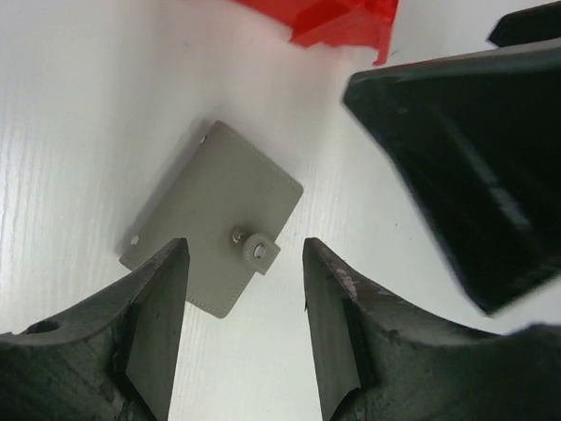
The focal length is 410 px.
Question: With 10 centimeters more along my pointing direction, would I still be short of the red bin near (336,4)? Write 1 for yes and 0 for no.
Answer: 1

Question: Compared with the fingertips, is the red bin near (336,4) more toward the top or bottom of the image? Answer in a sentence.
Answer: The red bin near (336,4) is nearer the top of the image than the fingertips.

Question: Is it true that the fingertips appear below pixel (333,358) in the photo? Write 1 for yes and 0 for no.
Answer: 0.

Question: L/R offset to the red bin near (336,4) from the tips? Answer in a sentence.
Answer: The off-center distance of the red bin near (336,4) from the gripper centerline is 5 centimeters to the right.

